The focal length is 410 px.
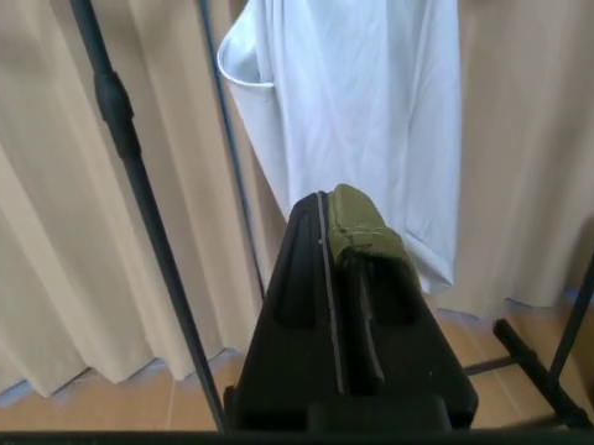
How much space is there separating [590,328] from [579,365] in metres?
0.140

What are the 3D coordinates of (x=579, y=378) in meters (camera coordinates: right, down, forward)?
(0.676, 0.375, 0.944)

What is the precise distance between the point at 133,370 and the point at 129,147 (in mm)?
889

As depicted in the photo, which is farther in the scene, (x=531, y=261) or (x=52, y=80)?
(x=531, y=261)

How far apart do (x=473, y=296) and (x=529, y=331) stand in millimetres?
183

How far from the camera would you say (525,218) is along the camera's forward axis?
93.6 centimetres

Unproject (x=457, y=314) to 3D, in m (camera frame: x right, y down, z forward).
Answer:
(0.457, 0.264, 1.138)

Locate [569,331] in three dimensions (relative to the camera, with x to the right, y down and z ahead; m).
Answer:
(0.562, 0.226, 0.814)

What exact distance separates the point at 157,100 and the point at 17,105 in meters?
0.219

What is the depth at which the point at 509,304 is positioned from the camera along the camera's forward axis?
3.690ft

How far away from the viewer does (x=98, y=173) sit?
2.442 feet

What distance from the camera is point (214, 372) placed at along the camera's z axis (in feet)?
3.516

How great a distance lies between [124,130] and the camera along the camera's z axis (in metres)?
0.357

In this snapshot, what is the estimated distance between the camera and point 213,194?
30.44 inches

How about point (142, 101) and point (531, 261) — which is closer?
point (142, 101)

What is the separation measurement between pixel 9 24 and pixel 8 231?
40.6cm

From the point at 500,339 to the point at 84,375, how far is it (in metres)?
1.140

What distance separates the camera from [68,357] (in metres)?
1.043

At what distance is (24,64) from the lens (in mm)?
631

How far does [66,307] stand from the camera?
912mm
